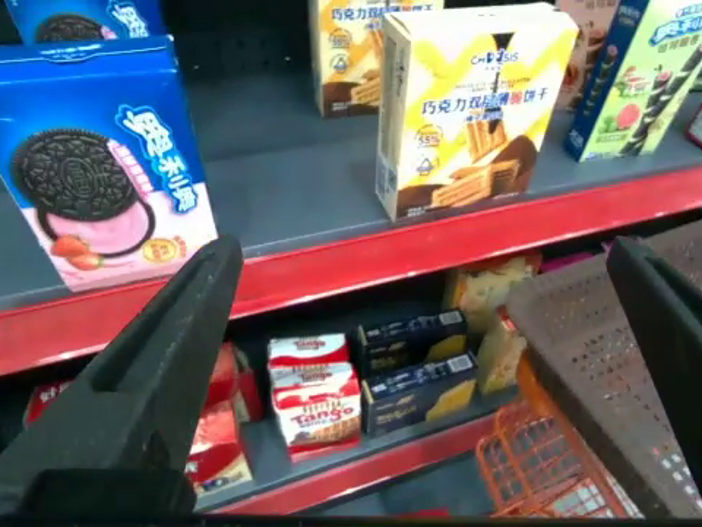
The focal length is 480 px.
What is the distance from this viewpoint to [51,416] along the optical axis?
2.87 inches

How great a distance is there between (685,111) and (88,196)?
0.572 metres

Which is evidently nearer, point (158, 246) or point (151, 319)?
point (151, 319)

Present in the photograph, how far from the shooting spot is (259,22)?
503mm

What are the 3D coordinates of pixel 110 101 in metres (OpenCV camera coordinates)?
(-0.111, -0.075, 0.230)

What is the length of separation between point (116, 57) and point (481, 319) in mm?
607

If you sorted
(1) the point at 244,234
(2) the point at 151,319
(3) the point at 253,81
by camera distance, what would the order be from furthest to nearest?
(3) the point at 253,81 > (1) the point at 244,234 > (2) the point at 151,319

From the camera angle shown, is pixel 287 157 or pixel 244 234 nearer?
pixel 244 234

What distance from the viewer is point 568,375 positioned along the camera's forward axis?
0.344 metres

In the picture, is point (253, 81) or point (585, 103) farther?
point (253, 81)

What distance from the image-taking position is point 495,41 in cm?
27.2

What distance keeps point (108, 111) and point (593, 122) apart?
1.188 ft

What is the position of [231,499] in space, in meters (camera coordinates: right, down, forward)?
(-0.150, 0.300, 0.617)

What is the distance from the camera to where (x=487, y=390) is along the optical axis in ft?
2.405

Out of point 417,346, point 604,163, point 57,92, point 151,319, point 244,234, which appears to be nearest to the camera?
point 151,319

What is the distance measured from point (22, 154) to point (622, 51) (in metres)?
0.396

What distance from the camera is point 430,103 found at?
288mm

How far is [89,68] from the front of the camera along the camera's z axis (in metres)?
0.225

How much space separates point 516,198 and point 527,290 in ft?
0.271

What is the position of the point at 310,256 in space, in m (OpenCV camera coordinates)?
(-0.027, -0.005, 0.337)

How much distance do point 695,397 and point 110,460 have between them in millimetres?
97

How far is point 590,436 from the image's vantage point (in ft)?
1.098

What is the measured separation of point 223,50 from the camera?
1.674 ft
